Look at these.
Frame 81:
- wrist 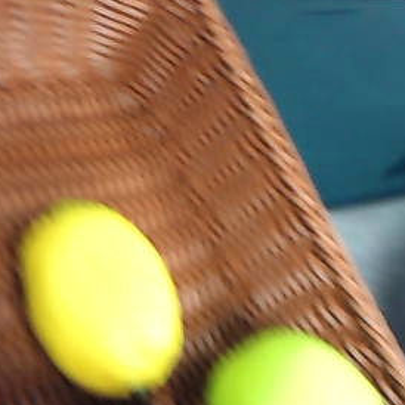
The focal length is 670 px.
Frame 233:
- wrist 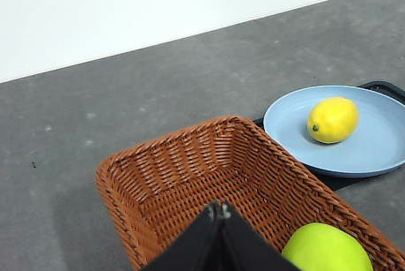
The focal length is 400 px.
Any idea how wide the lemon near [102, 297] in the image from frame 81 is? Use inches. 2 inches
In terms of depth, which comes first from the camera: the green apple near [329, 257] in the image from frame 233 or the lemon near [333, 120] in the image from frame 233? The green apple
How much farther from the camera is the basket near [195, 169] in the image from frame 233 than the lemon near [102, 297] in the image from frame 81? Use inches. 10 inches
